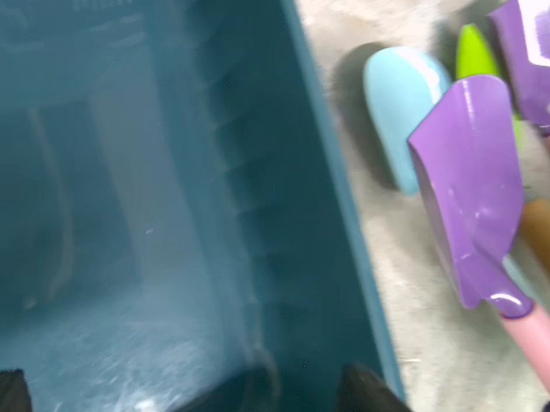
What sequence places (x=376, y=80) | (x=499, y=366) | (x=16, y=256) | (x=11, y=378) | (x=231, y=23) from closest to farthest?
(x=11, y=378), (x=16, y=256), (x=231, y=23), (x=376, y=80), (x=499, y=366)

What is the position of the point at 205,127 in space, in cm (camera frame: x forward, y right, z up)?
(19.9, -3.7, 3.8)

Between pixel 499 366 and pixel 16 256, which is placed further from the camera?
pixel 499 366

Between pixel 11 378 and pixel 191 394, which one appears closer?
pixel 11 378

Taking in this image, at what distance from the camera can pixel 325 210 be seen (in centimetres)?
16.7

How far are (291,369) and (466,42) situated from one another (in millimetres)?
236

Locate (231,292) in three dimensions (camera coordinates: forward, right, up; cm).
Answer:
(20.0, -2.4, -4.0)

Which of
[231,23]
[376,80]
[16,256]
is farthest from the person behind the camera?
[376,80]

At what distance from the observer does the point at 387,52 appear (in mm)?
261

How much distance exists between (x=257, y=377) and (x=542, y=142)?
0.278 metres

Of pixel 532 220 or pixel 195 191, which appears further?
pixel 532 220

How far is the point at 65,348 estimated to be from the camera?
0.519ft

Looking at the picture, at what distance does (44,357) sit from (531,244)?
12.14 inches

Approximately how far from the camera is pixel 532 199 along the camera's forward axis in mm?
321

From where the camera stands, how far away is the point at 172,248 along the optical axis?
18.6 cm

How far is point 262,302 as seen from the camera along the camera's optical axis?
206 millimetres

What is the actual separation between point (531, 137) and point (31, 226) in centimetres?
34.8

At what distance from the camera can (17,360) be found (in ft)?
0.483

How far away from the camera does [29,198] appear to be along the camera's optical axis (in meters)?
0.153

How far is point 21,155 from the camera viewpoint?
0.152 meters

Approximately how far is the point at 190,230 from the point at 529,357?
18.5 cm

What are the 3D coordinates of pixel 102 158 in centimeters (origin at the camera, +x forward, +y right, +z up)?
(17.1, -8.2, 2.0)

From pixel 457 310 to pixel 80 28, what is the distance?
0.877 ft
